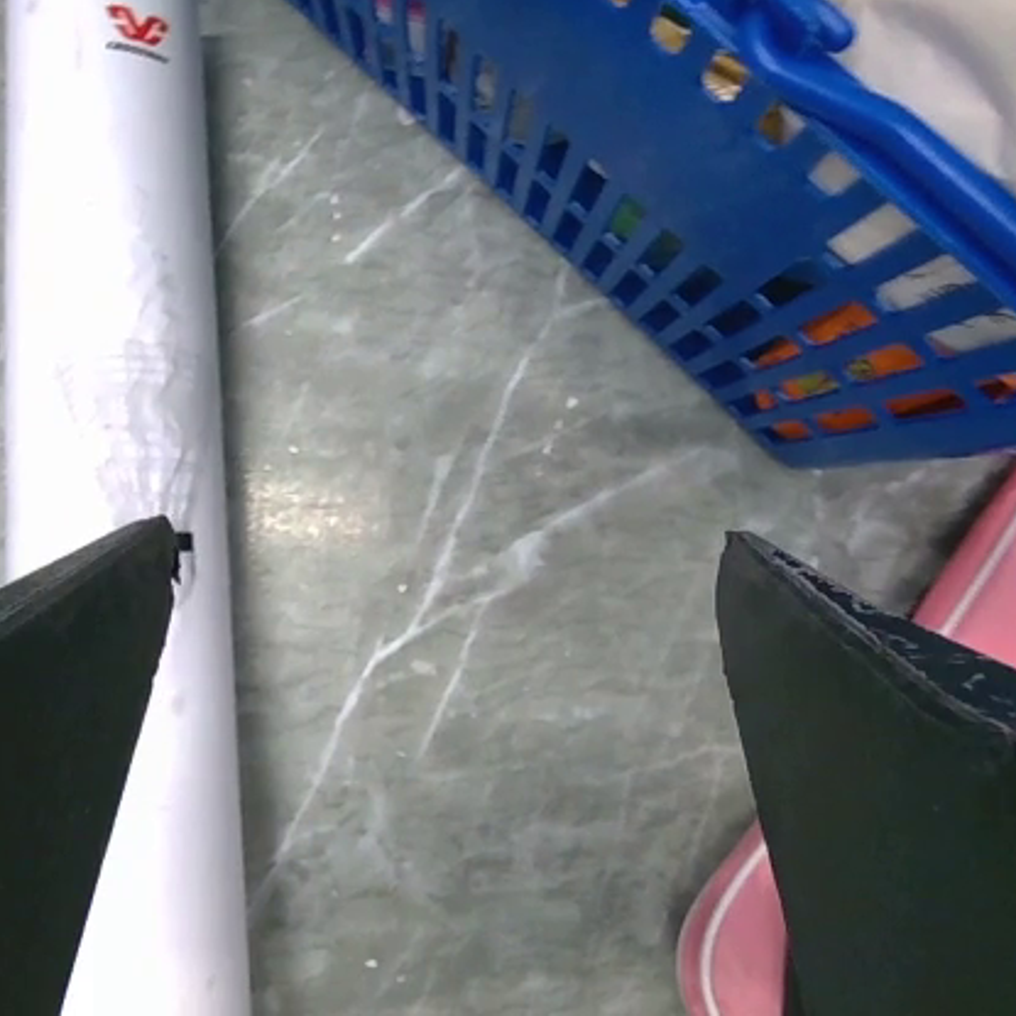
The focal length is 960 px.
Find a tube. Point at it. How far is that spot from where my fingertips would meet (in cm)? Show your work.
Where the fingertips would meet: pixel (443, 548), depth ≈ 14.9 cm
Tube: pixel (104, 331), depth ≈ 29.1 cm
Forward = object depth - fingertip depth = 29.1 - 14.9 = 14.2 cm
Right of the fingertips ≈ -10.9 cm
Down from the fingertips ≈ -4.9 cm
Straight-line distance = √(forward² + right² + down²) = √(14.2² + (-10.9)² + (-4.9)²) = 18.6 cm
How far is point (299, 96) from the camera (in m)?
0.381
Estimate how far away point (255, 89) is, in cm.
38.0
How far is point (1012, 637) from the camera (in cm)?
33.8
